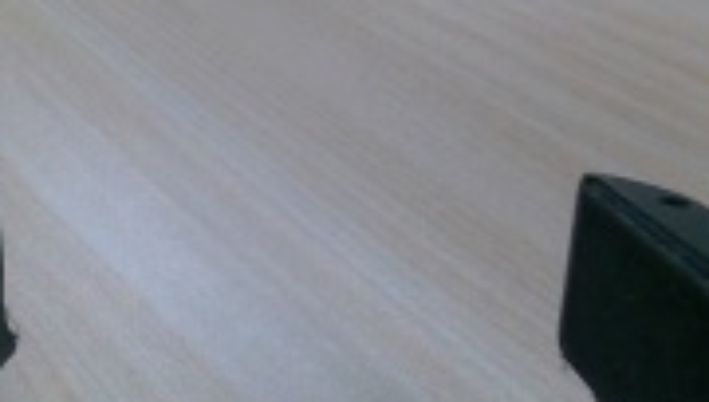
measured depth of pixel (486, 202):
172 mm
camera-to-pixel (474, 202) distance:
172 mm
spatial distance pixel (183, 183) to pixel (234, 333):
36 mm
